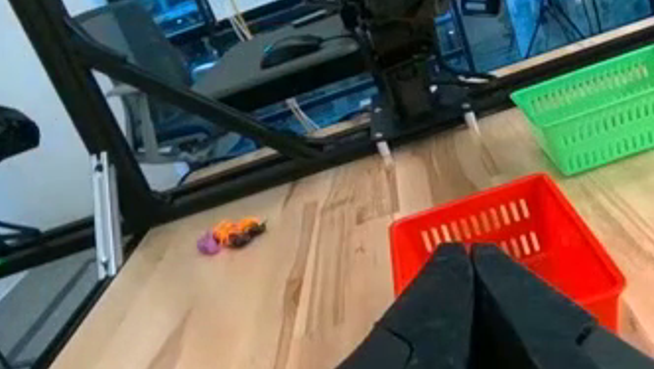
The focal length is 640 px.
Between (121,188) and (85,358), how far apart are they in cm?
27.8

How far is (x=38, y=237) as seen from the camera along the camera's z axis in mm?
891

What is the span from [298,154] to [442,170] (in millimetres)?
205

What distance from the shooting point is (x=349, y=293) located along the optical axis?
1.624 feet

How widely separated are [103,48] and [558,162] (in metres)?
0.519

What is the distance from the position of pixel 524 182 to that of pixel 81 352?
0.401m

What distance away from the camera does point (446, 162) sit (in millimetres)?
655

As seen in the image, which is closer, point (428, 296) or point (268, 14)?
point (428, 296)

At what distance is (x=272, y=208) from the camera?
727 mm

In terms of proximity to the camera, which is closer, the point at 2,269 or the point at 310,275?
the point at 310,275

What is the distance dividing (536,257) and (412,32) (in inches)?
14.18

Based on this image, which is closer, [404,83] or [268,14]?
[404,83]

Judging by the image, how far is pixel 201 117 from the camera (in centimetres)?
77.0

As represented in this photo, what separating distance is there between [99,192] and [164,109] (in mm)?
2285

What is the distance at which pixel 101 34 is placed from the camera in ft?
9.518

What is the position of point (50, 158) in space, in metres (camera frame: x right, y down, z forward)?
(-1.373, -0.134, 3.409)

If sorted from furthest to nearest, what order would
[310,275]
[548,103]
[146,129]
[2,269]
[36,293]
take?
1. [36,293]
2. [146,129]
3. [2,269]
4. [548,103]
5. [310,275]

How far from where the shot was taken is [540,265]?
1.357 feet

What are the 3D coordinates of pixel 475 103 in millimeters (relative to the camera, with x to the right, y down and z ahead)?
(178, -96, 739)

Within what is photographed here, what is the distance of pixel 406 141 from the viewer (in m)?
0.752

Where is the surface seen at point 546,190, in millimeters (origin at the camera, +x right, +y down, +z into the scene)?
(145, 4, 405)

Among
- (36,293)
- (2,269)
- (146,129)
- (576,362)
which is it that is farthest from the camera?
(36,293)

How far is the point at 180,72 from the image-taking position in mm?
3159
